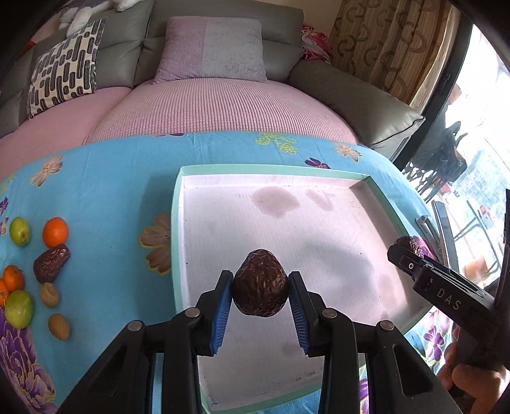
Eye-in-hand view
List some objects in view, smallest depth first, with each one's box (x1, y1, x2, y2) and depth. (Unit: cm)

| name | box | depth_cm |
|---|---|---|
| brown nut | [231, 249, 289, 317] | 10.4 |
| white shallow box | [171, 165, 430, 413] | 23.1 |
| pink cloth | [86, 78, 359, 144] | 36.5 |

